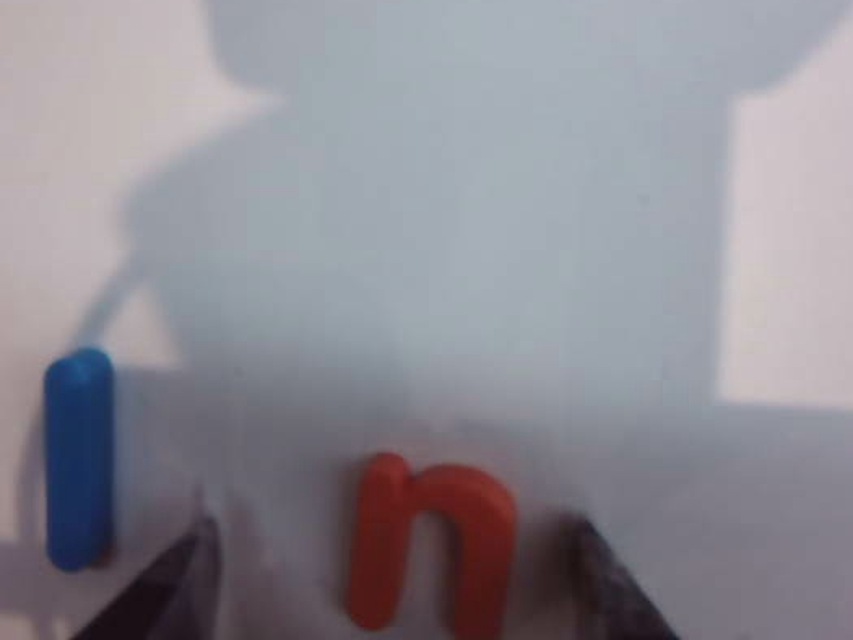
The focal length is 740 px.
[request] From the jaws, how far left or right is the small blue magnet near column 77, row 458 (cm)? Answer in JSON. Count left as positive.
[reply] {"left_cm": 4}
